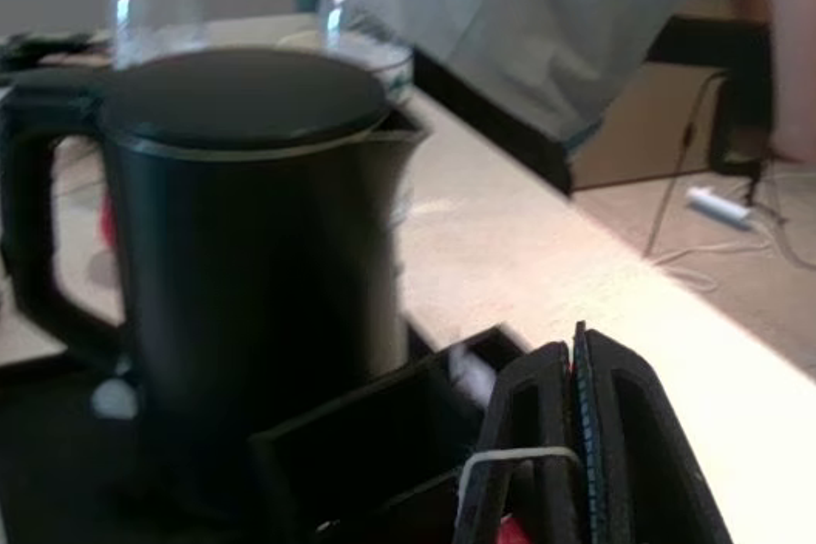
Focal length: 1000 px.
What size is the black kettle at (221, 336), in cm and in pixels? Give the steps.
True size ≈ 19.9 cm
Endpoints: (204, 54), (231, 495)
Size in the image = √((231 − 204)² + (495 − 54)²) = 442 px
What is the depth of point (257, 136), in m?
0.381
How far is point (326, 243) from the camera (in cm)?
41.4
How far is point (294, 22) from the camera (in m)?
1.240
